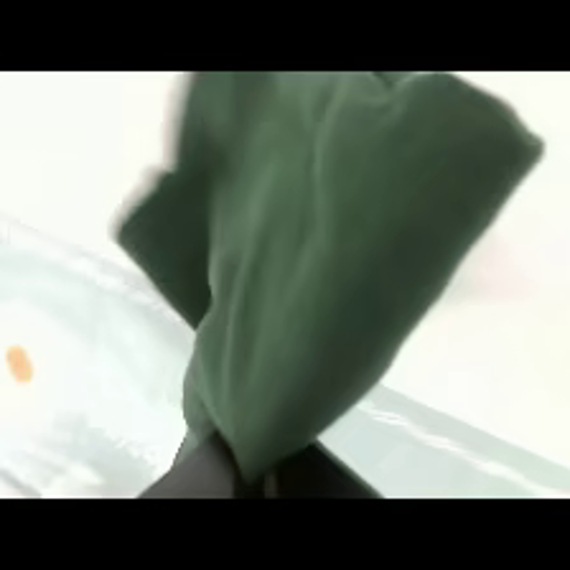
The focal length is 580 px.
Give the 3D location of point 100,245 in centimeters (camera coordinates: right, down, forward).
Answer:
(-12.2, -5.9, 48.3)

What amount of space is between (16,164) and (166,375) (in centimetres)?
23.2

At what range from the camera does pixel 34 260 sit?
0.532 meters

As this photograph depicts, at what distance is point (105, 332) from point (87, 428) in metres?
0.101

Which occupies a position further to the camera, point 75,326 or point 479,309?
point 75,326

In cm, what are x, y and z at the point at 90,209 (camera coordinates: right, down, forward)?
(-12.9, -8.8, 48.0)

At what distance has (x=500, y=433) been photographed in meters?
0.350

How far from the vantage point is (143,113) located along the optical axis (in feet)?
1.394

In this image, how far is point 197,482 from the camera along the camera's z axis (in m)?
0.137

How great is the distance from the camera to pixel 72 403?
54.4 cm

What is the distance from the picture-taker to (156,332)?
1.545 feet

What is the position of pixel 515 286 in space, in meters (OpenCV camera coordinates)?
(0.149, -0.017, 0.325)

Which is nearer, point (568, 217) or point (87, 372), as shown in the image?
point (568, 217)

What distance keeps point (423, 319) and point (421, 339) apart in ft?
0.044

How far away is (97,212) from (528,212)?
0.319 metres

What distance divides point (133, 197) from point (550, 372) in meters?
0.312

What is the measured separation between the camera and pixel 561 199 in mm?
302

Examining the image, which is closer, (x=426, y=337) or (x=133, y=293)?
(x=426, y=337)

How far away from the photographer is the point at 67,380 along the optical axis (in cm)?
54.1

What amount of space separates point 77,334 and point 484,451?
346 millimetres

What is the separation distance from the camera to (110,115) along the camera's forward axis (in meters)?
0.443
